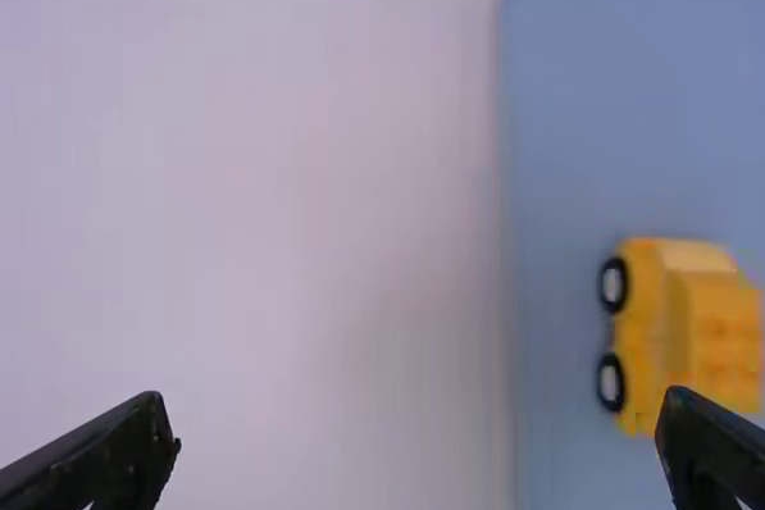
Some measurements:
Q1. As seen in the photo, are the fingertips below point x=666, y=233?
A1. Yes.

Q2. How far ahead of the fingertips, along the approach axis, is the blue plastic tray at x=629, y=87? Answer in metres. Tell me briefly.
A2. Roughly 0.212 metres.

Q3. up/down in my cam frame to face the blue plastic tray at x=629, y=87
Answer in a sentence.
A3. The gripper should go up.

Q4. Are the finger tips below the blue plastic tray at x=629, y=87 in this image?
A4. Yes.

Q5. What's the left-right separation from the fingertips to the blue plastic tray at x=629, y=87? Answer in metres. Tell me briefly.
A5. Best guess: 0.118 metres right.

